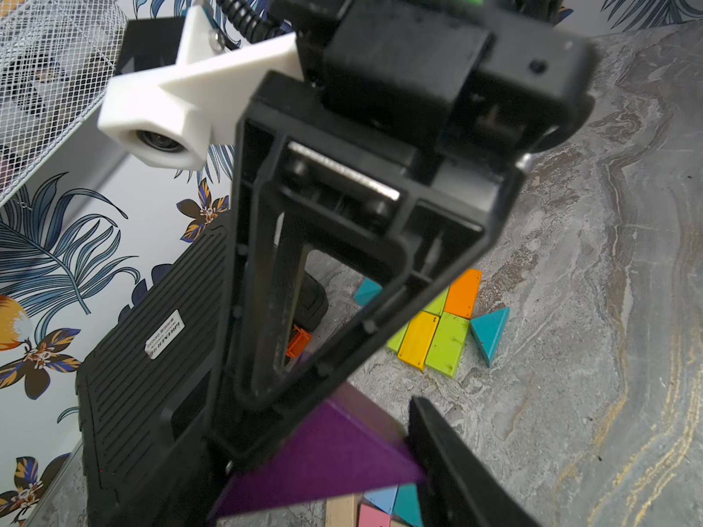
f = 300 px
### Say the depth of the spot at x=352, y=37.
6cm

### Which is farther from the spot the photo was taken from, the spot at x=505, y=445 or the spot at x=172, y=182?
the spot at x=172, y=182

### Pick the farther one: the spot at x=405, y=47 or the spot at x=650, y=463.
the spot at x=650, y=463

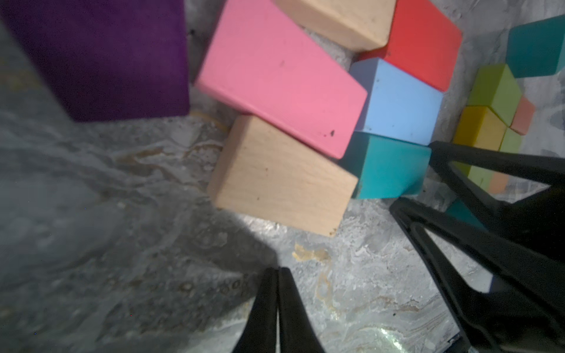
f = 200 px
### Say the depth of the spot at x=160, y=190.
7cm

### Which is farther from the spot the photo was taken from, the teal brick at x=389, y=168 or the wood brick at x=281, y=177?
the teal brick

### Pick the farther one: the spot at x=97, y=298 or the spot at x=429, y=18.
the spot at x=429, y=18

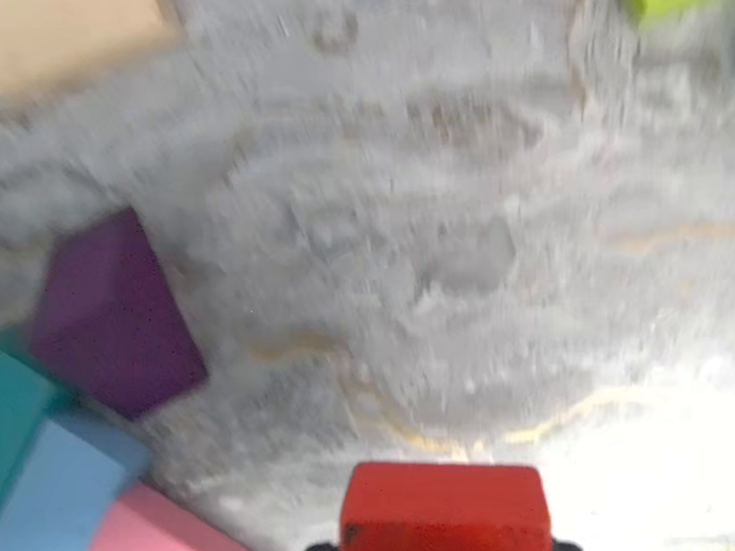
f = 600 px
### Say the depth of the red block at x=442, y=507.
8cm

